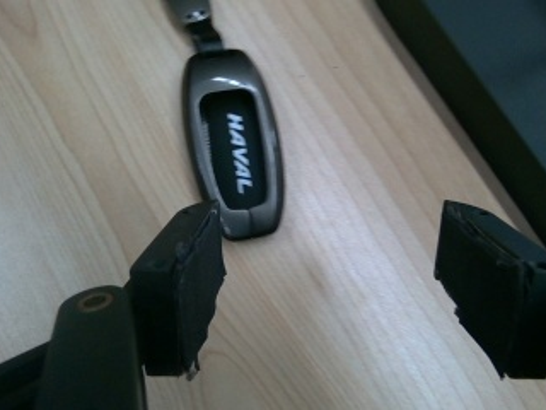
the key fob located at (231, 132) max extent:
8.6 centimeters
